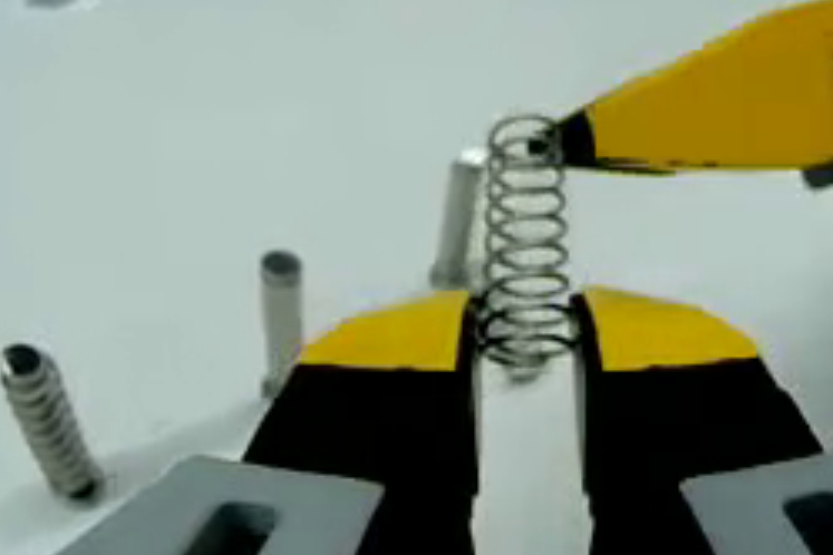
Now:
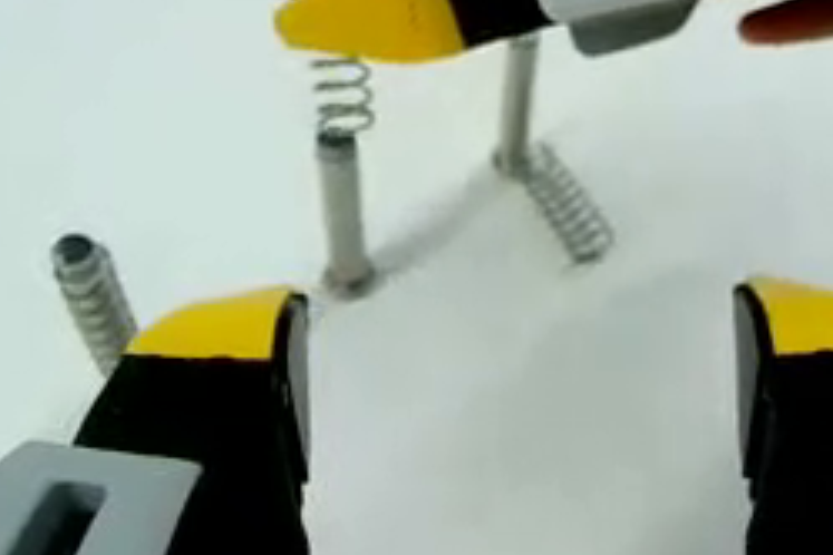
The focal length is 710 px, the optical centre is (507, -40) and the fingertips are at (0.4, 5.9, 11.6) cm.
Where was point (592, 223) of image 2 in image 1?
[526, 347]
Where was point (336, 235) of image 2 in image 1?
[275, 350]
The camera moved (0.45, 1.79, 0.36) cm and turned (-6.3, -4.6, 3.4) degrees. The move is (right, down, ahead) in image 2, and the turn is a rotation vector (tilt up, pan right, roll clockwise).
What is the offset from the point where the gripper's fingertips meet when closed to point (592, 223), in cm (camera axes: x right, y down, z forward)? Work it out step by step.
Match in image 1: (526, 347)
Lens distortion: too large to triangulate
Depth: about 22.8 cm
Right of the camera: about 2.9 cm
Down from the camera: about 8.9 cm
From the fingertips = (right, down, depth) - fingertips = (2.9, 8.9, 22.8) - (0.4, 5.9, 11.6) = (2.5, 3.0, 11.2) cm
If I closed now, would that point be between the fingertips? no
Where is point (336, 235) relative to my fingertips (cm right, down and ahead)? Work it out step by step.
Match in image 1: (275, 350)
Lens distortion: too large to triangulate
Depth: about 19.1 cm
Right of the camera: about -5.0 cm
Down from the camera: about 8.0 cm
From the fingertips = (right, down, depth) - fingertips = (-5.0, 8.0, 19.1) - (0.4, 5.9, 11.6) = (-5.4, 2.1, 7.5) cm
If I closed now, would that point be between the fingertips? no
